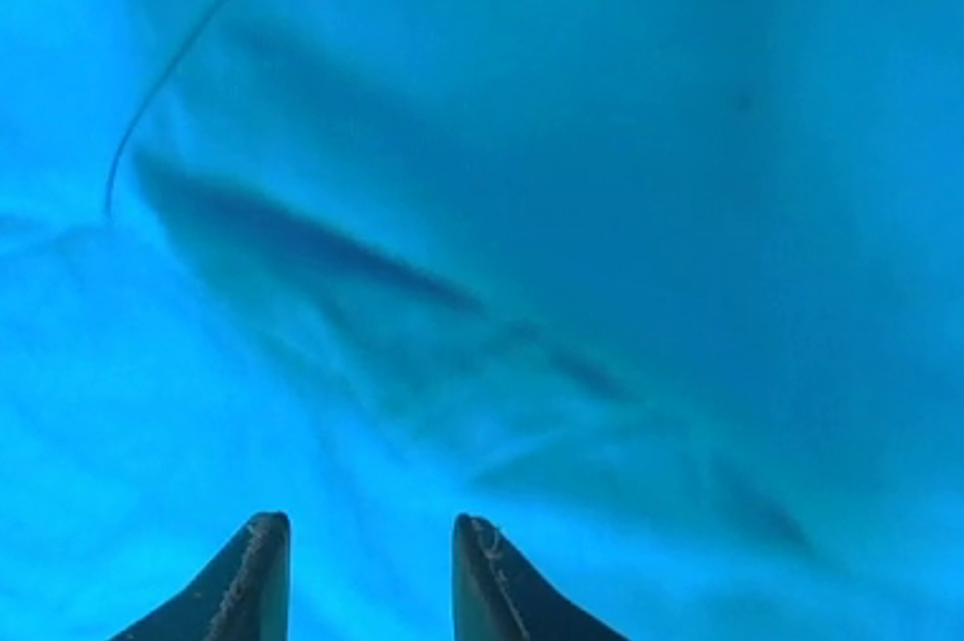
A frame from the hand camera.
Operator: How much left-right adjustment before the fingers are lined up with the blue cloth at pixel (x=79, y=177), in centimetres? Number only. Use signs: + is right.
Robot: -4.7
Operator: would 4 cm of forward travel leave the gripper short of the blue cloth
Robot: Yes.
